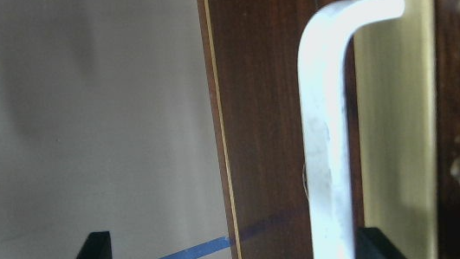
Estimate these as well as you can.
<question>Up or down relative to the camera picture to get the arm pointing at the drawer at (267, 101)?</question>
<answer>up</answer>
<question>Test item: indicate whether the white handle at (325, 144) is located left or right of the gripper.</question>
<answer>right</answer>
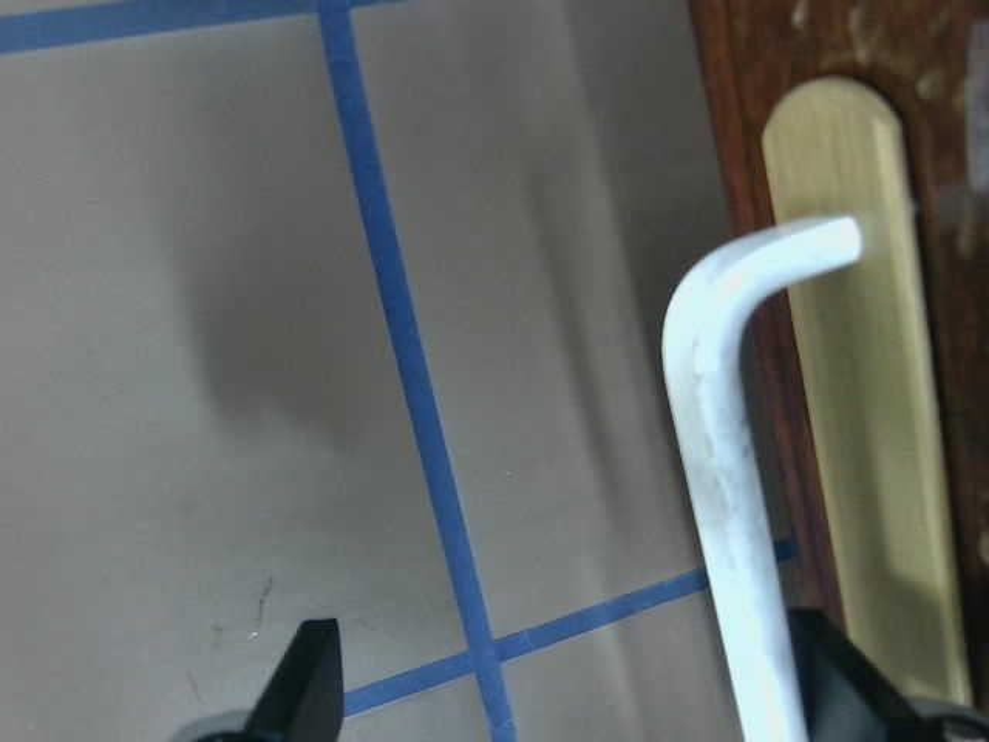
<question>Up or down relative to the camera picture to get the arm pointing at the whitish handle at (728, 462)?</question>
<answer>up</answer>
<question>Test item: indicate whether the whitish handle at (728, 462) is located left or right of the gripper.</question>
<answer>right</answer>
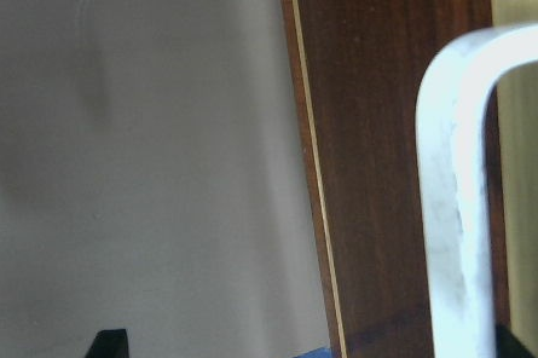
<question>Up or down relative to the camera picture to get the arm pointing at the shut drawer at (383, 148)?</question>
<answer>up</answer>
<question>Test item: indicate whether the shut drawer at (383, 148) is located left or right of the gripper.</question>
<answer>right</answer>
